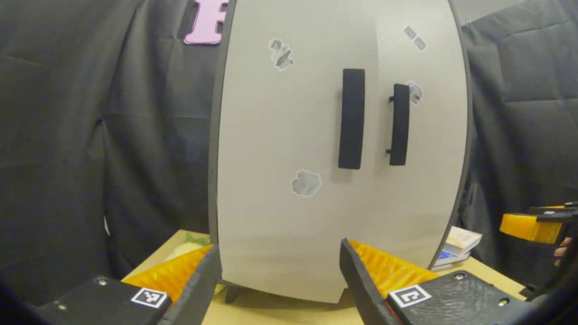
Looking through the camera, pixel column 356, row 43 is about 30.5 cm away.
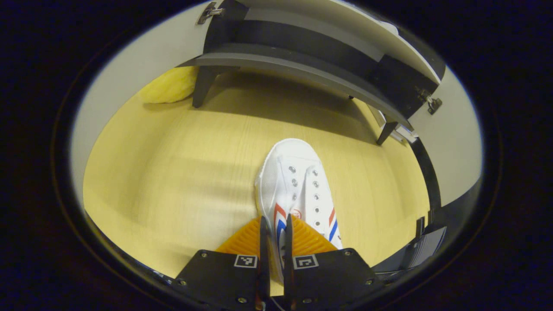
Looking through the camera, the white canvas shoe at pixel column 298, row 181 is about 15.2 cm away.
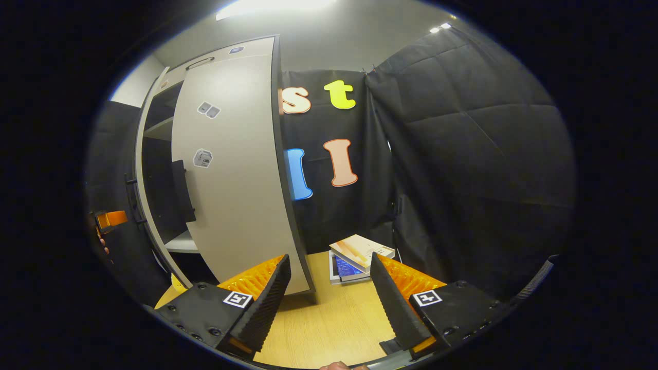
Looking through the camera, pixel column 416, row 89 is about 58.8 cm away.
